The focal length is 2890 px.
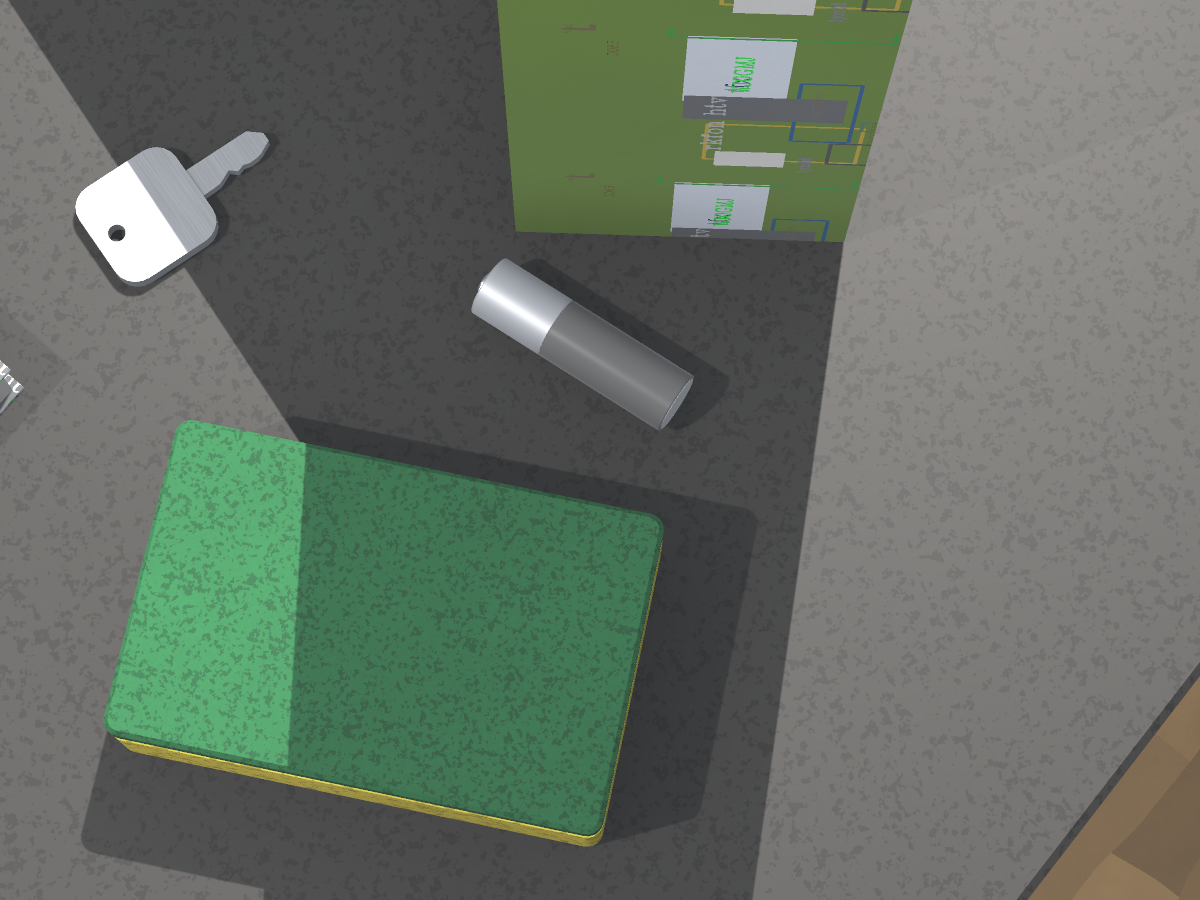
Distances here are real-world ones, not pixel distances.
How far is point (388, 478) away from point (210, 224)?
3.19 inches

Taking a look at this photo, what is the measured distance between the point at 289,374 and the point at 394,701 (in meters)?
0.09

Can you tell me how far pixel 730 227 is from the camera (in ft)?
2.11

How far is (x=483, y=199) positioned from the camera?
0.66 metres

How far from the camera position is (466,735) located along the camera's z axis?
0.60m

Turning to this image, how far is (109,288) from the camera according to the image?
25.57 inches

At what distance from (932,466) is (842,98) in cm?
10.9

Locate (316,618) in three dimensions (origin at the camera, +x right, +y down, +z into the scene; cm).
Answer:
(-5.9, 3.5, 60.3)

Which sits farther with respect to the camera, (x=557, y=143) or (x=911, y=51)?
(x=911, y=51)

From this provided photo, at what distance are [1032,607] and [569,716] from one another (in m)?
0.11

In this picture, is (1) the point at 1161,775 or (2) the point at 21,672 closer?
(2) the point at 21,672

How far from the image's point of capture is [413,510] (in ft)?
2.00

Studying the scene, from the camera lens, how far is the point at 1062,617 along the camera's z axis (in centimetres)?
63.3

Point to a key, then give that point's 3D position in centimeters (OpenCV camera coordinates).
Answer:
(161,207), at (-9.9, -5.5, 65.0)

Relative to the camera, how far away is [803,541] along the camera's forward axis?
0.64 meters

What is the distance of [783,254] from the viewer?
2.139 feet

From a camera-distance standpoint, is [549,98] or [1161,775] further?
[1161,775]

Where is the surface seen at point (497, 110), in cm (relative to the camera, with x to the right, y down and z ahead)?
(-2.3, -7.7, 66.0)
